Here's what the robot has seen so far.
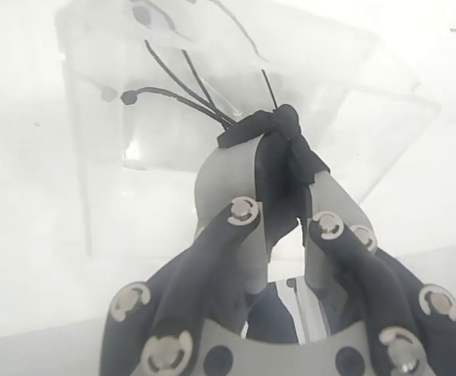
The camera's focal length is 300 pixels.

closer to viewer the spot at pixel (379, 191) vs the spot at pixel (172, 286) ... the spot at pixel (172, 286)
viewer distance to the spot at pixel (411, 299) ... 3 in
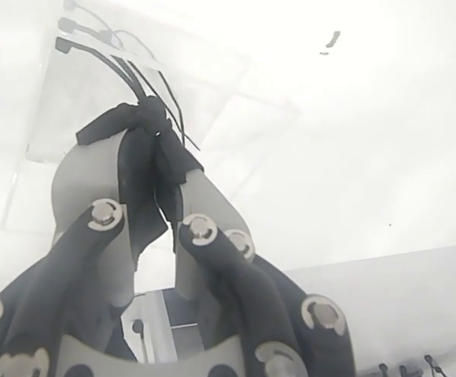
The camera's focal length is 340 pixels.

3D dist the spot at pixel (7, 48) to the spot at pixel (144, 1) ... 2 in
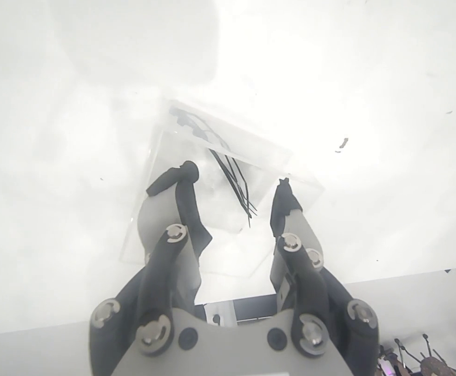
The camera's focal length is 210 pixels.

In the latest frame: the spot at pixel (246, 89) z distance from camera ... 5 in
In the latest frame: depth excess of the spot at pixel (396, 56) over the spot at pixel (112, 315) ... 2 in
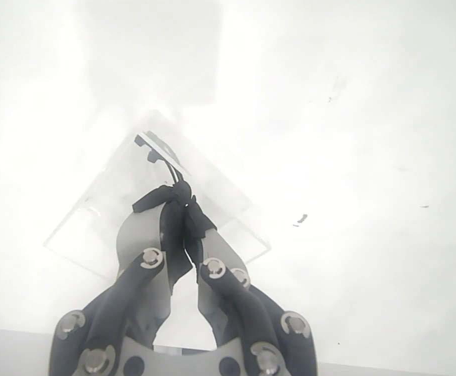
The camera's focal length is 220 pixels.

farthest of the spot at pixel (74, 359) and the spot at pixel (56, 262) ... the spot at pixel (56, 262)
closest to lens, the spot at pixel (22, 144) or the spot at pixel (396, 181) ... the spot at pixel (22, 144)
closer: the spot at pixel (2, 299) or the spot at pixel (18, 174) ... the spot at pixel (18, 174)
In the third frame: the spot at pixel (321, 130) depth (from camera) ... 6 in
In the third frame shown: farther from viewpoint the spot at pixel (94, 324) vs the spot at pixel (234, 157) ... the spot at pixel (234, 157)
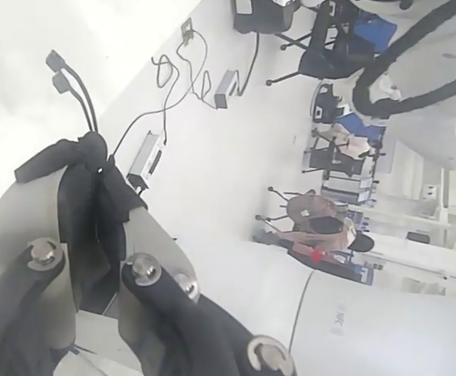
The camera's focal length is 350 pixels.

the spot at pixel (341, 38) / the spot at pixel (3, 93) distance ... 155 in
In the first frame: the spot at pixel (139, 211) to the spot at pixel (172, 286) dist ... 4 in
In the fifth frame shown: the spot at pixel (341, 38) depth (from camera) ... 149 in
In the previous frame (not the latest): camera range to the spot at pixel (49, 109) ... 5 in
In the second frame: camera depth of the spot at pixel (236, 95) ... 7 in
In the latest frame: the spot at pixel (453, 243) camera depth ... 238 in
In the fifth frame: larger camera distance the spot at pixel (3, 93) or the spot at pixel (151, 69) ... the spot at pixel (151, 69)
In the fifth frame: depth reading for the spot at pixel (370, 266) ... 240 in
